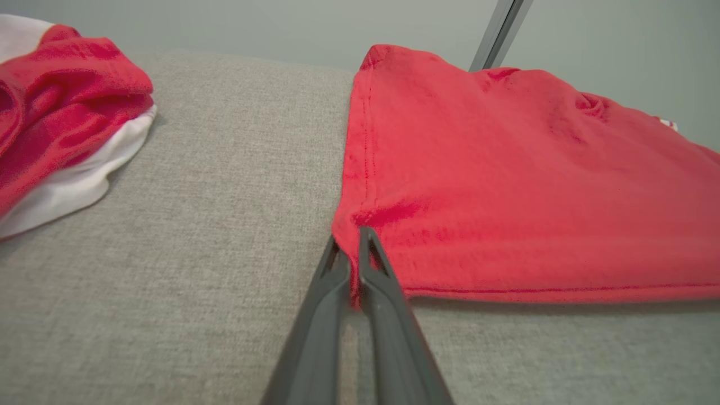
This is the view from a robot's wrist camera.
**Question:** Kindly provide the distance between the surface at (435, 148) and the surface at (156, 52). Give it in millimetres.
**Answer:** 266 mm

**Question:** Which is nearer to the camera, would you say: the surface at (435, 292) or the surface at (639, 31)?
**Answer:** the surface at (435, 292)

**Question:** How distant is the surface at (491, 364) from the surface at (563, 349), in millimetres?
**Answer:** 33 mm

**Question:** Guess how far the surface at (563, 349) is from the lens. Give it in millimetres.
**Answer:** 104 mm

**Question:** Who's closer to the camera, the surface at (491, 364) or the surface at (120, 174)?
**Answer:** the surface at (491, 364)

